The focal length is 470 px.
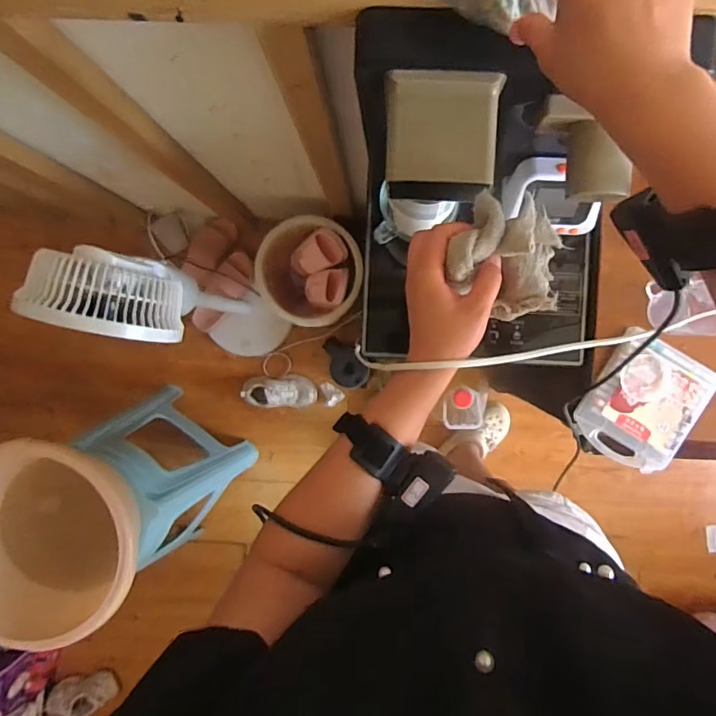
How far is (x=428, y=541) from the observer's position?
0.42 metres

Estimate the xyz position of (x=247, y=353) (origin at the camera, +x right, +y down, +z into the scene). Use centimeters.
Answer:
(-32.7, -1.4, 142.9)

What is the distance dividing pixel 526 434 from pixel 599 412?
749mm

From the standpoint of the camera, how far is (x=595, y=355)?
2.147ft

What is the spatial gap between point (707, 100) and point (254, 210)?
1.03 m

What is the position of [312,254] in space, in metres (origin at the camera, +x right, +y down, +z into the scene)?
(-0.108, -0.253, 1.153)

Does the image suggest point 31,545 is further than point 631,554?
No

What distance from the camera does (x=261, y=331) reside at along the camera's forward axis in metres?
1.41

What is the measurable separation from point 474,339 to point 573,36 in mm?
219

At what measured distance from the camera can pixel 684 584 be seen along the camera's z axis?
1.23 meters

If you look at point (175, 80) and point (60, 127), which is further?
point (60, 127)

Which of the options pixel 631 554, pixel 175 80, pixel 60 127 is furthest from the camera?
pixel 631 554

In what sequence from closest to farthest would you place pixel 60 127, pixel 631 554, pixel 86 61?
pixel 86 61 < pixel 60 127 < pixel 631 554

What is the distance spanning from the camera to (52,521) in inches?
38.77

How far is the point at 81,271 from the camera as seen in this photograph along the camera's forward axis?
66.2cm

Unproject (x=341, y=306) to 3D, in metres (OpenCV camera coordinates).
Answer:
(-0.039, -0.125, 1.146)

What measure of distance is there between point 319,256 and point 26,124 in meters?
0.59

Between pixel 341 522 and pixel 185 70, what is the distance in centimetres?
72.6

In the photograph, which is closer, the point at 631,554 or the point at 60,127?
the point at 60,127

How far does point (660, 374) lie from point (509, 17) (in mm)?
503

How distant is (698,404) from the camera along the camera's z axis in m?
0.63

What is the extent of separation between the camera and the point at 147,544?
0.99 m

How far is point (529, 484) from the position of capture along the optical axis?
1.37m
